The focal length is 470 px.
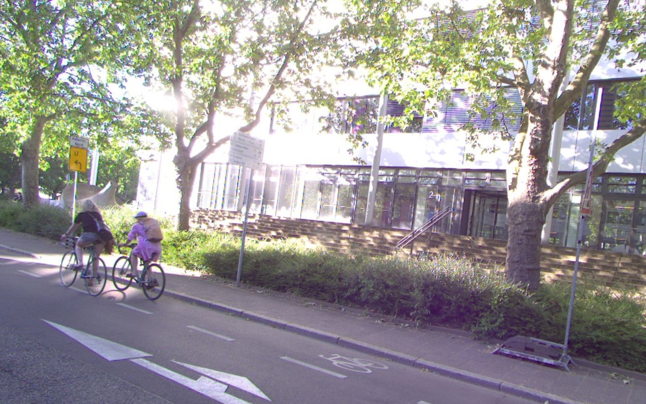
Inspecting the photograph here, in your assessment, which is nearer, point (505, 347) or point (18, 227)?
point (505, 347)

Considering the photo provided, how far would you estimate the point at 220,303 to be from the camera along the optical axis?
9.39 meters

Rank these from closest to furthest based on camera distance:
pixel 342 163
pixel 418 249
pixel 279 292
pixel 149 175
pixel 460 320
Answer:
pixel 460 320, pixel 279 292, pixel 418 249, pixel 342 163, pixel 149 175

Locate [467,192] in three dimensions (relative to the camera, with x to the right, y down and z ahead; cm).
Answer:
(700, -48, 2230)

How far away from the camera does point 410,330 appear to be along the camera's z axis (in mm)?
8316

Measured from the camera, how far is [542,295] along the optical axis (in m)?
7.94

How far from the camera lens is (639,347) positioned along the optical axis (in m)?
6.52

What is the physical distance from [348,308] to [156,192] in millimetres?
23326

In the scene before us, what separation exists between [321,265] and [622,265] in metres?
9.50

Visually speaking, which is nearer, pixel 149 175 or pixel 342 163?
pixel 342 163

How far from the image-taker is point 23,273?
10.7 m

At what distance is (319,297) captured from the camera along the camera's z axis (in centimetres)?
1036

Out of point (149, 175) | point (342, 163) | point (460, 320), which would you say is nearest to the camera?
point (460, 320)

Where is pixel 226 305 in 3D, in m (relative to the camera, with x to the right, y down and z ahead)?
(-1.86, 1.94, 9.26)

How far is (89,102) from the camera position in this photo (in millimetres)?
22638

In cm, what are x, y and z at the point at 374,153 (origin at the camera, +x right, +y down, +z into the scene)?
(227, -204, 2060)

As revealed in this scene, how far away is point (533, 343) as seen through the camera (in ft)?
22.5

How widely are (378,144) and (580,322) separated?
14.1m

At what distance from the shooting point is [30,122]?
68.6 ft

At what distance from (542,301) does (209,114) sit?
1237cm

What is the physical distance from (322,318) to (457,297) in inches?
100

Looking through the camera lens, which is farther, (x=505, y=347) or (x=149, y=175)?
(x=149, y=175)

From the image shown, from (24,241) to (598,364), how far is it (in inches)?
704
